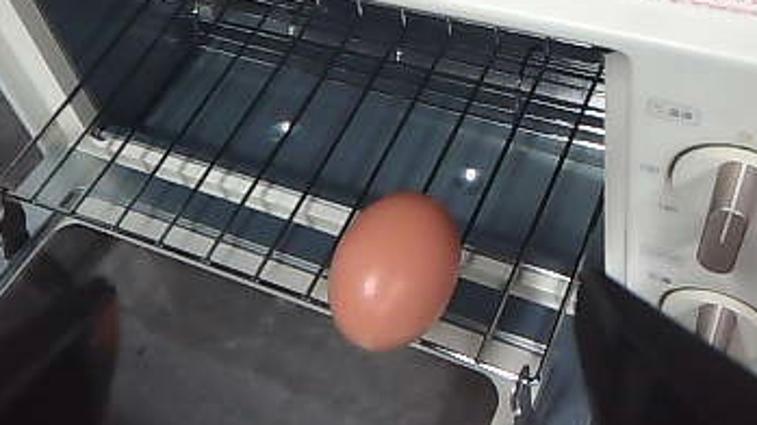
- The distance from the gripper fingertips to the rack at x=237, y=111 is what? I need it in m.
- 0.408 m.
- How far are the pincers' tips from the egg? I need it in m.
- 0.232 m.
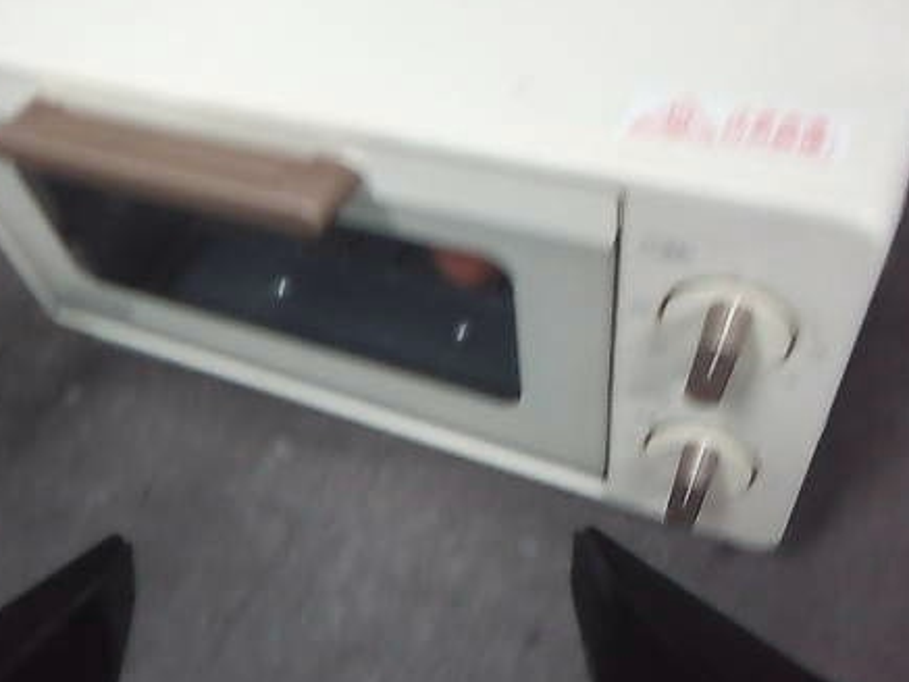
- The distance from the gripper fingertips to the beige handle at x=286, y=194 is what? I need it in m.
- 0.176 m.
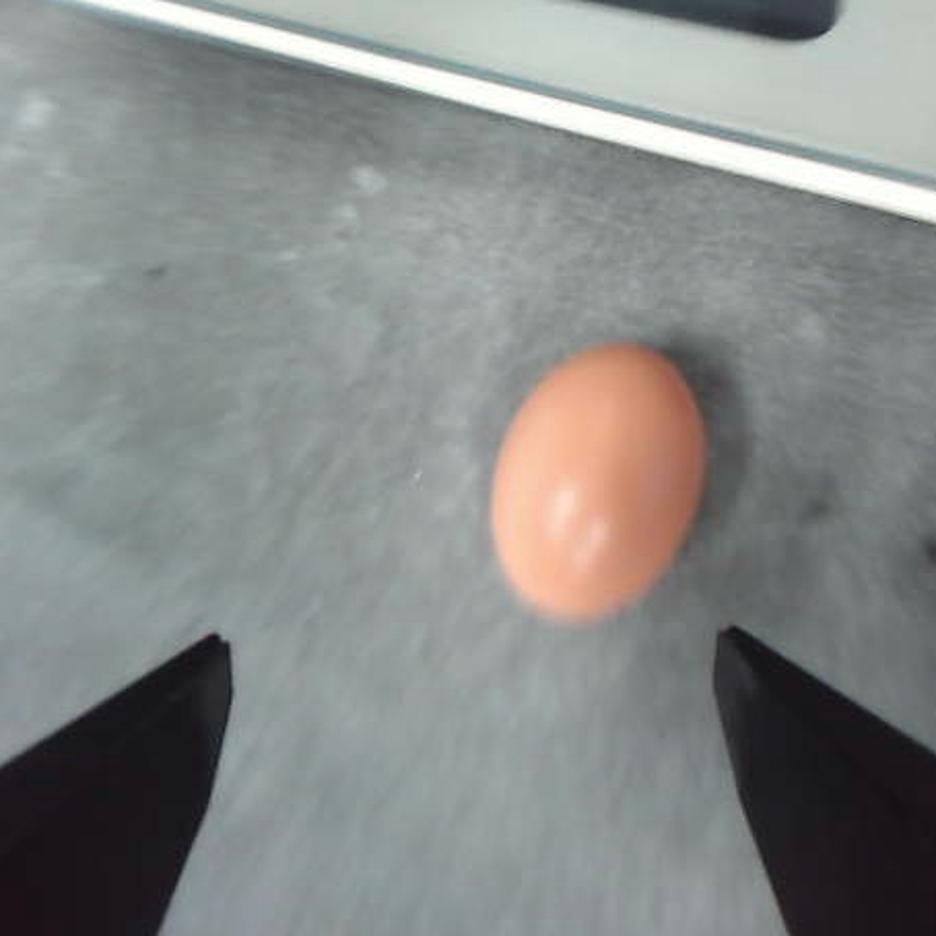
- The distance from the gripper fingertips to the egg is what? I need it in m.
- 0.073 m.
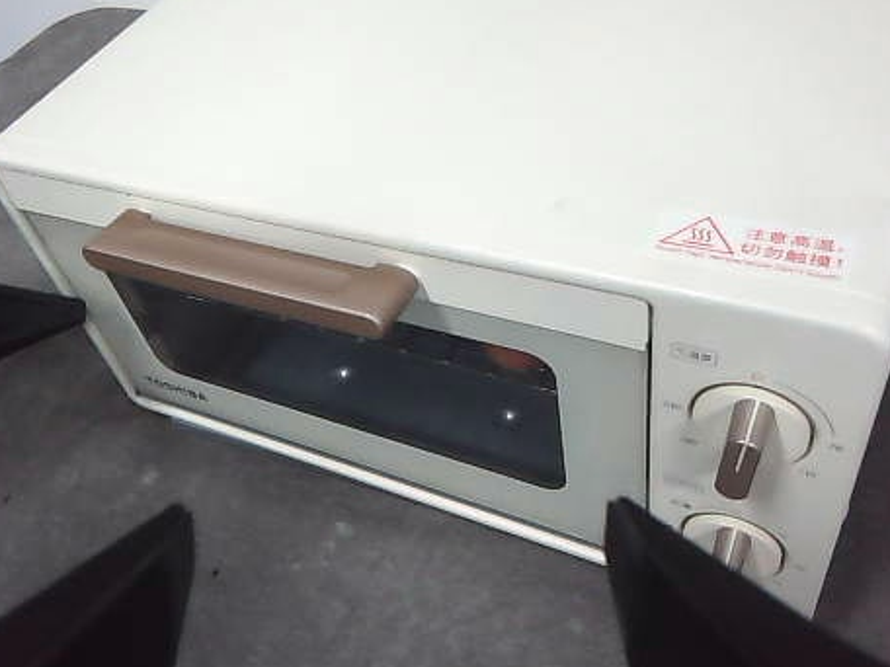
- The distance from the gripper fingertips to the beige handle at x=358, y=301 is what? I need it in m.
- 0.175 m.
